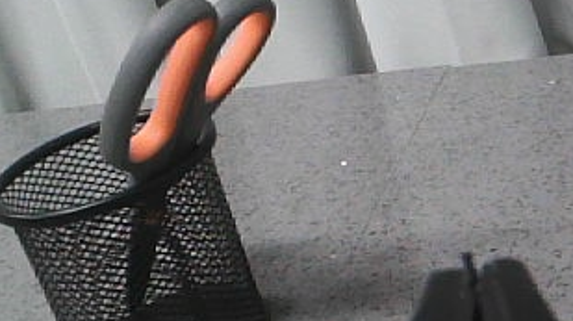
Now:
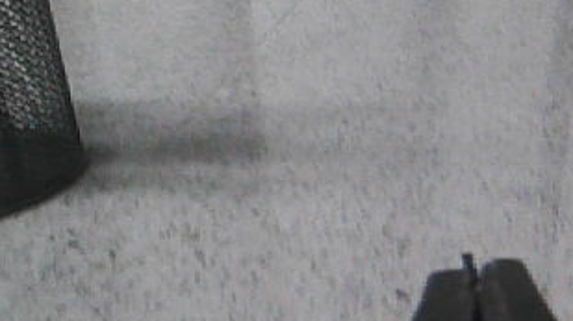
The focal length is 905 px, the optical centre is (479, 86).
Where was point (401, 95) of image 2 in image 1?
[542, 213]
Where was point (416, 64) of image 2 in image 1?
[551, 171]
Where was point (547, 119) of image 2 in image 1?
out of view
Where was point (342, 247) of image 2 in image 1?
out of view
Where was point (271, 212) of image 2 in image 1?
out of view
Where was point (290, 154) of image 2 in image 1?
hidden
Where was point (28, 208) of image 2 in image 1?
out of view
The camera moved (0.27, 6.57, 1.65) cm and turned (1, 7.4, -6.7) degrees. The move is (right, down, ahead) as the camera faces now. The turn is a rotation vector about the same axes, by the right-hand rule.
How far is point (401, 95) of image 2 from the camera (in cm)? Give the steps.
Match in image 1: (542, 213)
Lens distortion: small
Corrected for the turn = (542, 213) rotated by (-1, -7.4, 6.7) degrees = (409, 229)
Parallax in y = 229 - 95 = 134 px
Pixels from centre = 229 - 86 = 143 px
Depth = (focal length * move down - pixels from centre * move ahead) / parallax = (905 * 6.57 - 143 * 1.65) / 134 = (5945.85 - 235.95) / 134 = 5709.9 / 134 = 42.6 cm
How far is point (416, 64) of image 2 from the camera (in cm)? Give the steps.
Match in image 1: (551, 171)
Lens distortion: small
Corrected for the turn = (551, 171) rotated by (-1, -7.4, 6.7) degrees = (423, 188)
Parallax in y = 188 - 64 = 124 px
Pixels from centre = 188 - 86 = 102 px
Depth = (focal length * move down - pixels from centre * move ahead) / parallax = (905 * 6.57 - 102 * 1.65) / 124 = (5945.85 - 168.3) / 124 = 5777.55 / 124 = 46.6 cm
